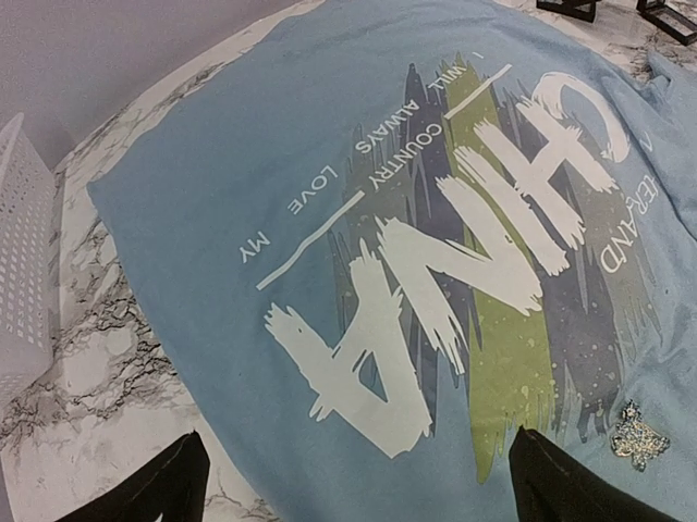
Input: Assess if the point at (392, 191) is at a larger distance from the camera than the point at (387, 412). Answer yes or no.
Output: Yes
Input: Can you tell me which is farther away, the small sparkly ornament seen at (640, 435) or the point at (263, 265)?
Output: The point at (263, 265)
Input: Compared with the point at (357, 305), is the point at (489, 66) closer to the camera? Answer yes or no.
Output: No
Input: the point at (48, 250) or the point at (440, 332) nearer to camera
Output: The point at (440, 332)
